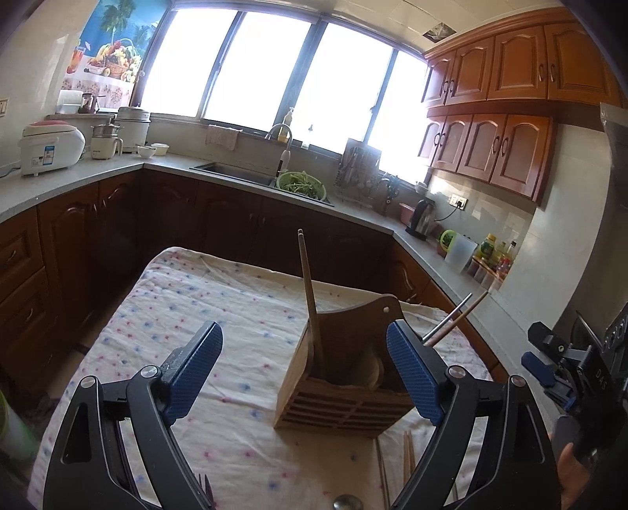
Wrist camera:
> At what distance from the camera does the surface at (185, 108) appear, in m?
It's roughly 1.516 metres from the lens.
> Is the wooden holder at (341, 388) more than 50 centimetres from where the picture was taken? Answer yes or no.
No
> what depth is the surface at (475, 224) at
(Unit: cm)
It's roughly 123.5 centimetres from the lens.
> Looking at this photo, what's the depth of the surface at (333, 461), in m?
Somewhere near 0.209 metres.
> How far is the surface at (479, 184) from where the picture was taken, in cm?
123.6 centimetres, roughly.
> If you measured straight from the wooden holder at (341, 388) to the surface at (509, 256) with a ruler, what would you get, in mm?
Best guess: 1242 millimetres.
